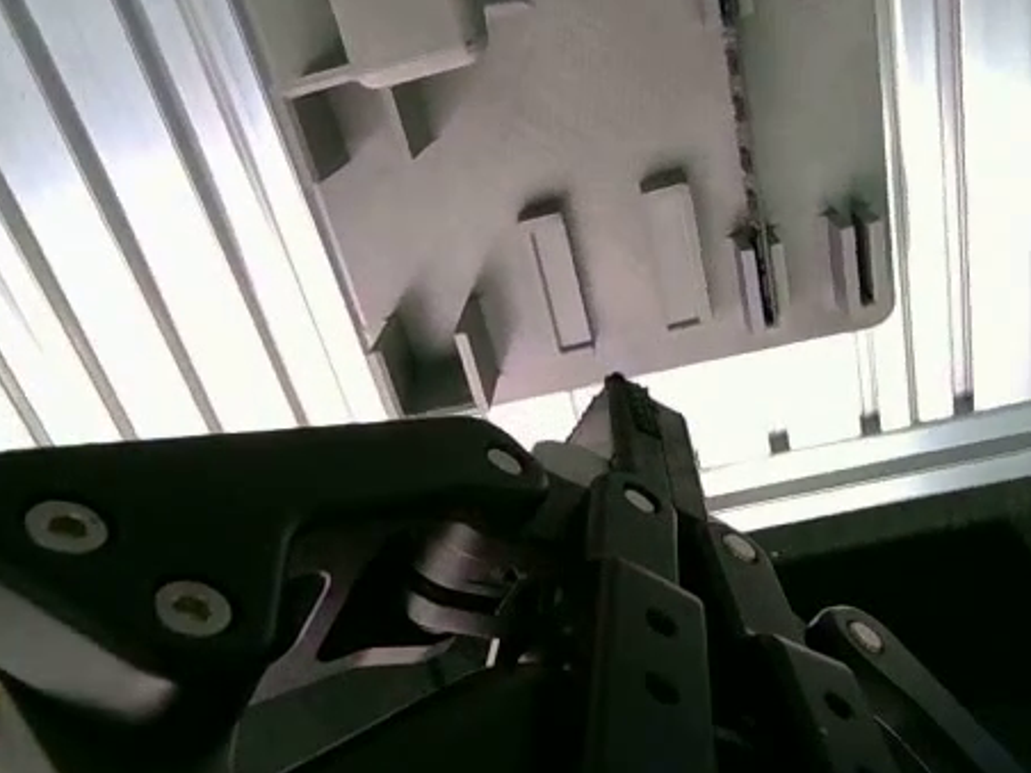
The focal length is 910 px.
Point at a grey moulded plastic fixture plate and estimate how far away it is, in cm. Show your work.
Pixel: (518, 131)
Edge pixels: (309, 188), (883, 156)
Apparent span = sqrt((883 - 309)^2 + (188 - 156)^2) = 575 px
Real span ≈ 21.3 cm
Depth = focal length * real span / apparent span = 910 * 21.3 / 575 = 33.7 cm
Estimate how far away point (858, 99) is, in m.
0.32
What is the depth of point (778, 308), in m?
0.34
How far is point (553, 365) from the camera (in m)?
0.37
